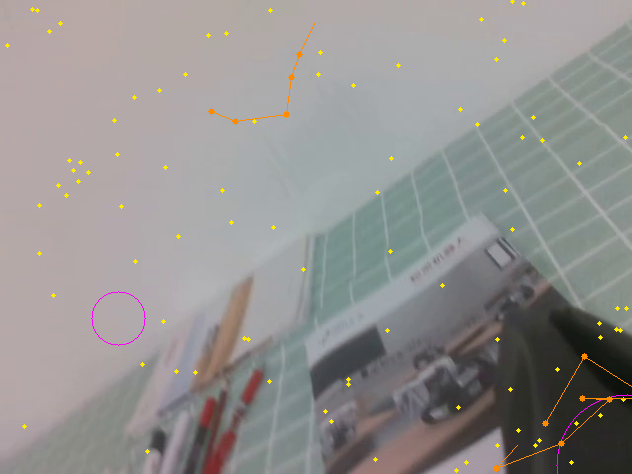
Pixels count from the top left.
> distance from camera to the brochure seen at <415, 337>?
~0.493 meters
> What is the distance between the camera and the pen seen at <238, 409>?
~0.622 meters
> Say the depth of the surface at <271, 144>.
~0.761 meters
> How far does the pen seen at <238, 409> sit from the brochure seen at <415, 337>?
~0.227 meters
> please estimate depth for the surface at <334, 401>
~0.500 meters
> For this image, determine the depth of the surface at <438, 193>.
~0.657 meters
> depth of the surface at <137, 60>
~0.714 meters
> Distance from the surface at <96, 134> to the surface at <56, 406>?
~0.507 meters
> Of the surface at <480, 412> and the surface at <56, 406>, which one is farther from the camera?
the surface at <56, 406>
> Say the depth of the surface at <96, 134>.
~0.766 meters
